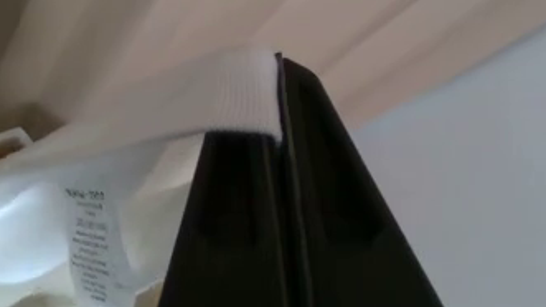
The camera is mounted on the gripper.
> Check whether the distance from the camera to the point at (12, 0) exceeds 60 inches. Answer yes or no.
no
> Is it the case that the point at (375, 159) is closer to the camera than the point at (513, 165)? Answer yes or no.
no
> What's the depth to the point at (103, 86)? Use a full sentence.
The camera is separated from the point at (103, 86) by 40.0 inches.
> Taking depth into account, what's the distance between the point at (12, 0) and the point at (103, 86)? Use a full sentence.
Measured point to point, the point at (12, 0) and the point at (103, 86) are 10.7 inches apart.
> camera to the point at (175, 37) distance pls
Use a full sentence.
The distance between the camera and the point at (175, 37) comes out to 34.7 inches.
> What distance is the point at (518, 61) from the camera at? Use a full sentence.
The distance between the lens and the point at (518, 61) is 37.5 inches.
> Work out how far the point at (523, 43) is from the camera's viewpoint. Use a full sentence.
The distance from the camera to the point at (523, 43) is 37.3 inches.
